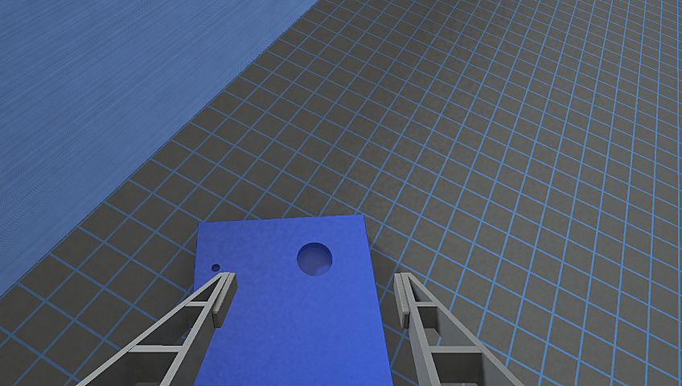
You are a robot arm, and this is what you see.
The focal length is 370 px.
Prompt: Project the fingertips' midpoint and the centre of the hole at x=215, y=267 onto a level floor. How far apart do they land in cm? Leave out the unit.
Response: 5.8

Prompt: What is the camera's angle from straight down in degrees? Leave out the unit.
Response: 32

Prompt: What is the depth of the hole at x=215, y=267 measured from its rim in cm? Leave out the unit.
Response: 0.5

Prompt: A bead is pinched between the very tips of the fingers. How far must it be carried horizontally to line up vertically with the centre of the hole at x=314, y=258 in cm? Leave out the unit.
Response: 3.7

